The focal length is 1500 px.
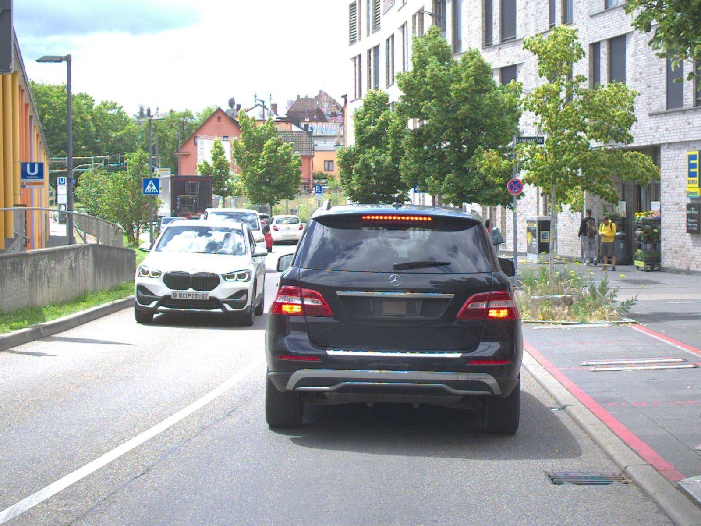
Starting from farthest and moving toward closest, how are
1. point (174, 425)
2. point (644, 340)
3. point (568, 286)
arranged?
point (568, 286)
point (644, 340)
point (174, 425)

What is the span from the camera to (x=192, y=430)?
1147 centimetres

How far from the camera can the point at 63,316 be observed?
22574 mm

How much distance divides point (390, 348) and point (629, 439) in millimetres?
2058

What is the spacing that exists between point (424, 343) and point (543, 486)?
151cm

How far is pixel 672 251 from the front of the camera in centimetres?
4305

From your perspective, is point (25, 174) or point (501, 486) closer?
point (501, 486)

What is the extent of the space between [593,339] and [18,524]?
13.1 meters

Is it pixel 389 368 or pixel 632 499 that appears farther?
pixel 389 368

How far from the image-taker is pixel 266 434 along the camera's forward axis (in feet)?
36.4

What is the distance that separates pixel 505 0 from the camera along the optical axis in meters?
57.0

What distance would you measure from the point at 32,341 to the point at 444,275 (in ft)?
30.7

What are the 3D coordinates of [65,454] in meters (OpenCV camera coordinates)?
(-1.93, 1.28, 10.15)

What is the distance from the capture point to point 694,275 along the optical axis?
39.1 metres

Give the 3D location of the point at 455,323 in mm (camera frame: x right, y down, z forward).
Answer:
(726, 414, 10377)

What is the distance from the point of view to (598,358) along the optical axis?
17.3 metres

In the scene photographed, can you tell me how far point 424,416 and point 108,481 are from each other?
259cm

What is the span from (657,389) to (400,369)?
4.79 m

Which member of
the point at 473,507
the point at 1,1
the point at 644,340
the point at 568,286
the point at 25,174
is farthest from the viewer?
the point at 25,174

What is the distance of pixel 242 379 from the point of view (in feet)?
49.9

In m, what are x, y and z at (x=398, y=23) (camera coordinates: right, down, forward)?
(2.56, -12.54, 79.10)

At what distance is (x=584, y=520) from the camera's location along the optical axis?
8.27 metres

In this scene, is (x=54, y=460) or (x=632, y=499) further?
(x=54, y=460)
